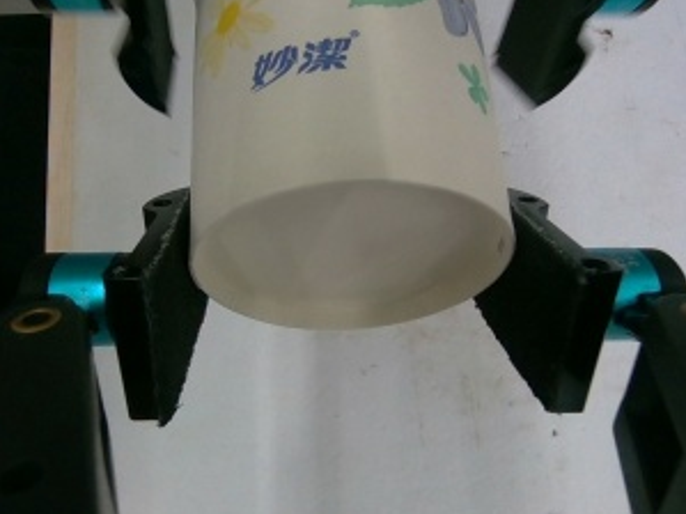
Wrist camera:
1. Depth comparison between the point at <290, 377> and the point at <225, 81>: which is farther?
The point at <290, 377>.
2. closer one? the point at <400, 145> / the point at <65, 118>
The point at <400, 145>.
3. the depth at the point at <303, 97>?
~3 inches.
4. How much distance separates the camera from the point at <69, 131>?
~8 inches.
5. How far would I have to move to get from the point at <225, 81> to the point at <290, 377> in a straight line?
~6 inches.
